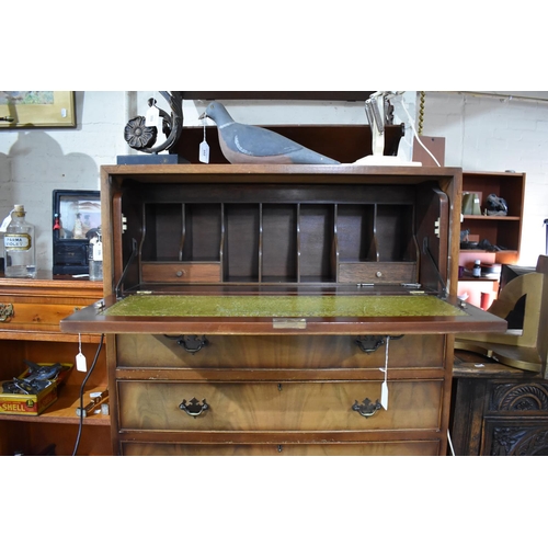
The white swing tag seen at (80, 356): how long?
It comes to about 72 millimetres.
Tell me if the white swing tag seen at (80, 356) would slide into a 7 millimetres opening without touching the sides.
No
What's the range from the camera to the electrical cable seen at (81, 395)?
It's about 1050 millimetres away.
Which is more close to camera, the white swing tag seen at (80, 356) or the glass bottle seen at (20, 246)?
Should be the white swing tag.
